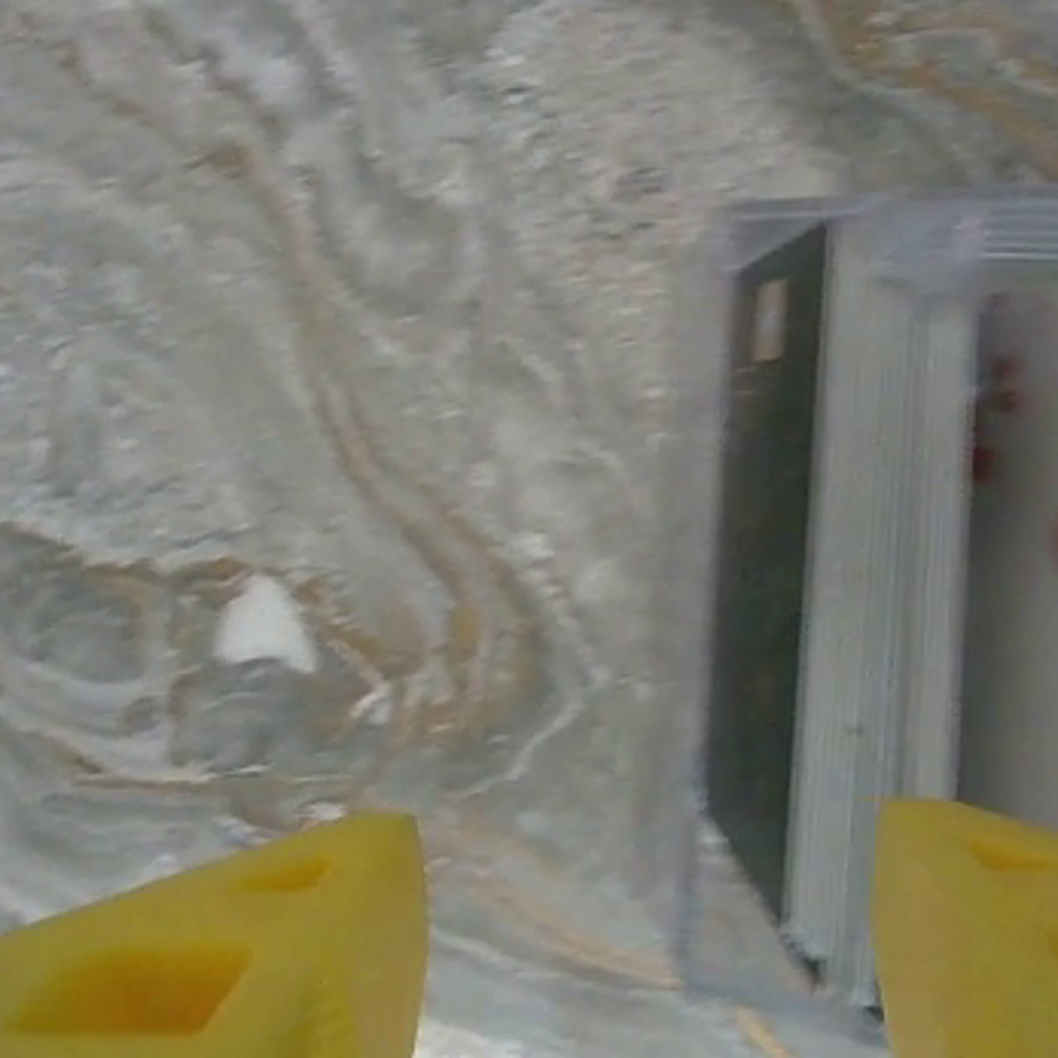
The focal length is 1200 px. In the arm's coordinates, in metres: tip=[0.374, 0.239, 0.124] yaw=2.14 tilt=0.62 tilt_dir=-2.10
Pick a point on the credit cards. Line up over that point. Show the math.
Credit cards: at (830, 596)
Going straight down, the gripper lands at: (779, 753)
Gap right in the image ~ 0.007 m
Gap up in the image ~ 0.018 m
Image right, in the arm's axes = (cos(yaw), sin(yaw)) = (cos(2.14), sin(2.14)) = (-0.539, 0.842)
Image up, in the arm's axes = (-sin(yaw), cos(yaw)) = (-0.842, -0.539)
Move = gap right * image right + gap up * image up = 0.007 * (-0.539, 0.842) + 0.018 * (-0.842, -0.539) = (-0.019, -0.004) m
Target = tip + move = (0.374, 0.239) + (-0.019, -0.004) = (0.355, 0.235) m
Length of the move = sqrt((-0.019)**2 + (-0.004)**2) = 0.019 m
Lined up already (within 0.02 m)? 0.019 < 0.02, so yes
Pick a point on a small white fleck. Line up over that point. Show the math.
Small white fleck: at (260, 626)
Going straight down, the gripper lands at: (779, 753)
Gap right in the image ~ -0.112 m
Gap up in the image ~ 0.011 m
Image right, in the arm's axes = (cos(yaw), sin(yaw)) = (cos(2.14), sin(2.14)) = (-0.539, 0.842)
Image up, in the arm's axes = (-sin(yaw), cos(yaw)) = (-0.842, -0.539)
Move = gap right * image right + gap up * image up = -0.112 * (-0.539, 0.842) + 0.011 * (-0.842, -0.539) = (0.051, -0.100) m
Target = tip + move = (0.374, 0.239) + (0.051, -0.100) = (0.425, 0.139) m
Length of the move = sqrt(0.051**2 + (-0.100)**2) = 0.112 m
Lined up already (within 0.02 m)? 0.112 >= 0.02, so no
